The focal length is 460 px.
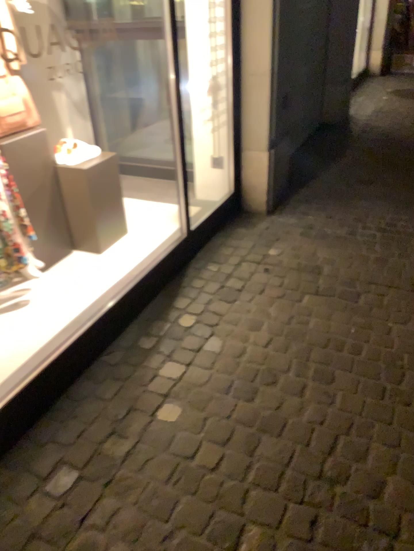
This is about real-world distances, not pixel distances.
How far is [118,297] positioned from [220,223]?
1148mm

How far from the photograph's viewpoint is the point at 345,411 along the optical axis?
5.50 ft

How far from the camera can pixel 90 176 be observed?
8.08 ft

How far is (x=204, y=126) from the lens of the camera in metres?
2.99

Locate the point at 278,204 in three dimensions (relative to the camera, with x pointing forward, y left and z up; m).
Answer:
(3.29, -0.51, 0.46)

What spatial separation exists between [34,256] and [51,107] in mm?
1526

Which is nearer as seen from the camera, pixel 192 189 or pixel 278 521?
pixel 278 521

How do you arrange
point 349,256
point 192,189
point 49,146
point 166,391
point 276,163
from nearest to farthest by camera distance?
point 166,391, point 49,146, point 349,256, point 192,189, point 276,163

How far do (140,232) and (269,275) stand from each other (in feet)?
2.81

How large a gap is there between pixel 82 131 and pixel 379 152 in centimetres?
261

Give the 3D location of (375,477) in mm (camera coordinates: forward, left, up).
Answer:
(1449, -531, -655)

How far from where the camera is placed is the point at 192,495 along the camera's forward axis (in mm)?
1407

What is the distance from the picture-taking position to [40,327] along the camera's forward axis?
2.03 metres

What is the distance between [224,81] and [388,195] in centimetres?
145

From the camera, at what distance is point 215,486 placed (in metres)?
1.43

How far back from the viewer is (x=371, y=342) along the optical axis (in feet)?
6.55

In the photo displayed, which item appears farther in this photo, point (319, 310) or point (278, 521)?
point (319, 310)

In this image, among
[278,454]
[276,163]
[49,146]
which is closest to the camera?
[278,454]

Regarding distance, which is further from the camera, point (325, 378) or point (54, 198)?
point (54, 198)

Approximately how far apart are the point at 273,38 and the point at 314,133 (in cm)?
225

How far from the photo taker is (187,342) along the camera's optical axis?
2.02 m

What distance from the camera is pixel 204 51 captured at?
108 inches

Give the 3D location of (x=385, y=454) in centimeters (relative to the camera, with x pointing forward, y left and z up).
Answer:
(152, -59, -61)
